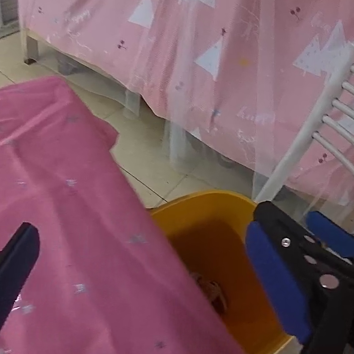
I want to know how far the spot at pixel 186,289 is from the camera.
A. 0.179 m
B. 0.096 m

A. 0.179 m

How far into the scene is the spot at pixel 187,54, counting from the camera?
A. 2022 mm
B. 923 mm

B. 923 mm

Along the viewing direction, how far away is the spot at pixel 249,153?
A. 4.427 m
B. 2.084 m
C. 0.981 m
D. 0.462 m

C. 0.981 m

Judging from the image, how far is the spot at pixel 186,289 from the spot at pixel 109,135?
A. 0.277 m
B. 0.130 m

A. 0.277 m

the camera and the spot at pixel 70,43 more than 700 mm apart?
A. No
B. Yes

B. Yes

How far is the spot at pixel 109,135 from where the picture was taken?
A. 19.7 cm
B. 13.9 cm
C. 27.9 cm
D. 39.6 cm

D. 39.6 cm

